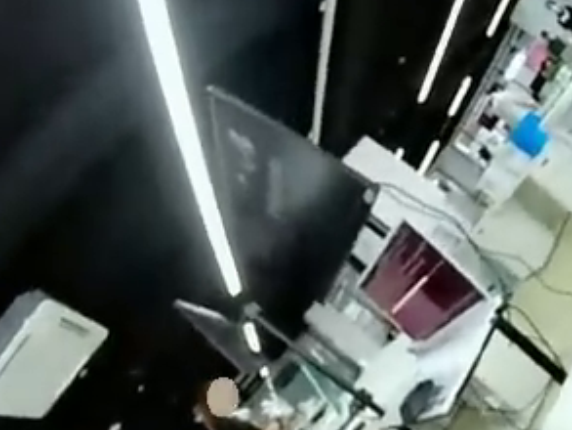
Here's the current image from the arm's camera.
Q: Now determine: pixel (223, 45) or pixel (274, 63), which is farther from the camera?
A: pixel (274, 63)
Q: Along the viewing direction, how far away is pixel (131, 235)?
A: 2.89 m
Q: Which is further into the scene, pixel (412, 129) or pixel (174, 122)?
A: pixel (412, 129)
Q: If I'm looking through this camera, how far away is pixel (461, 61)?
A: 5.31 m
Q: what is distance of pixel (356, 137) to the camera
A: 5.15 m
